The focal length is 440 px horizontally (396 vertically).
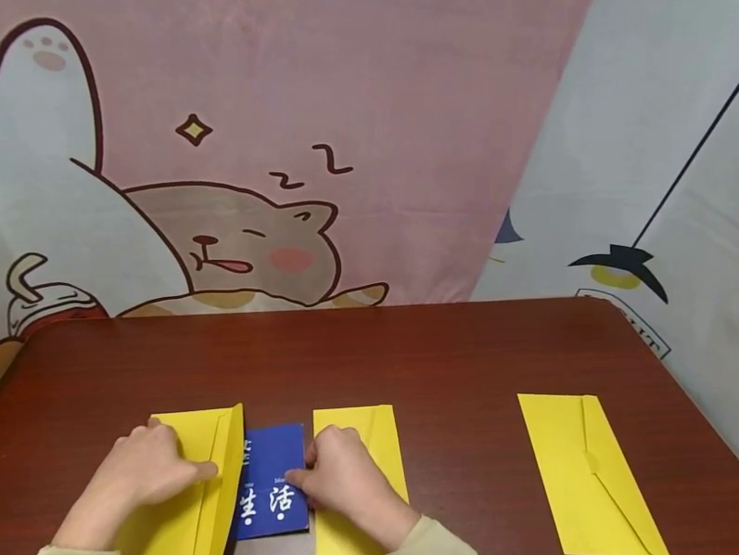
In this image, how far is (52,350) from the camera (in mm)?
669

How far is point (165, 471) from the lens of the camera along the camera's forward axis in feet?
1.399

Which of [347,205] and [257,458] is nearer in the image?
[257,458]

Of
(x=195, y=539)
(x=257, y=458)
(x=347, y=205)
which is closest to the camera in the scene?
(x=195, y=539)

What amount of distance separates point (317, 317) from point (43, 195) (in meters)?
0.439

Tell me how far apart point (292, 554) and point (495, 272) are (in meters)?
0.538

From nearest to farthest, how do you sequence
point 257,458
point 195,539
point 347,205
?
point 195,539
point 257,458
point 347,205

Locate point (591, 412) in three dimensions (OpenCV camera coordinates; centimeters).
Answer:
(30.5, 20.7, 61.0)

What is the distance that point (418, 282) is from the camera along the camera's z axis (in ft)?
2.445

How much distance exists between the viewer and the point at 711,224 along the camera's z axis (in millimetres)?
613

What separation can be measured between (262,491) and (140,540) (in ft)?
0.442

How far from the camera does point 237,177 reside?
562 mm

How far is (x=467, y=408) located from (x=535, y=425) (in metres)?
0.089

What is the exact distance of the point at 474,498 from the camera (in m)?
0.505

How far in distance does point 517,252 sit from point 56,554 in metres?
0.696

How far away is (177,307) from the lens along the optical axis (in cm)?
71.9

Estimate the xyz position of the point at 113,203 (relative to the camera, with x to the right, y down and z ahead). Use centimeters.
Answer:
(-34.4, -11.0, 57.2)

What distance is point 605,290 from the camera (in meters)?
0.785

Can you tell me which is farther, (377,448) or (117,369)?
(117,369)

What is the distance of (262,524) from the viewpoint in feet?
1.527

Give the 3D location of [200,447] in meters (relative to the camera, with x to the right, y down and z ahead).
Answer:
(-0.216, 0.240, 0.531)

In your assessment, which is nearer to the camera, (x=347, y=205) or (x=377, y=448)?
(x=377, y=448)

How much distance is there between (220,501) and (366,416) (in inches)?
8.26
